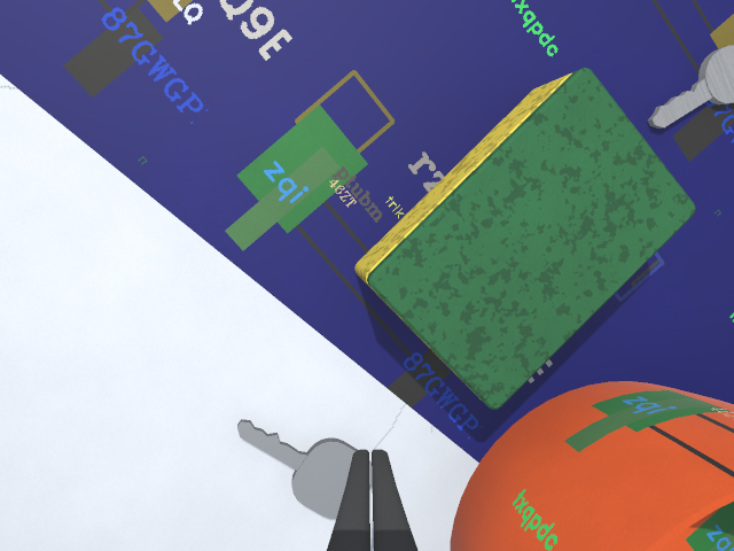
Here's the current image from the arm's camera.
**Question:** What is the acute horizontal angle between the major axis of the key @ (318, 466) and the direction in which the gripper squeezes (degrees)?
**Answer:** approx. 36 deg

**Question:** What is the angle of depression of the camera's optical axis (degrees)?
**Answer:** approx. 78 deg

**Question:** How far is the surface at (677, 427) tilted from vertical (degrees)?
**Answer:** approx. 3 deg

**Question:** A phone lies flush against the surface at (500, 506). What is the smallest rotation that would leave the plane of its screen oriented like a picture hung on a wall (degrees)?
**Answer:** approx. 6 deg

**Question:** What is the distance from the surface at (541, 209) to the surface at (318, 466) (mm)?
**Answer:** approx. 122 mm

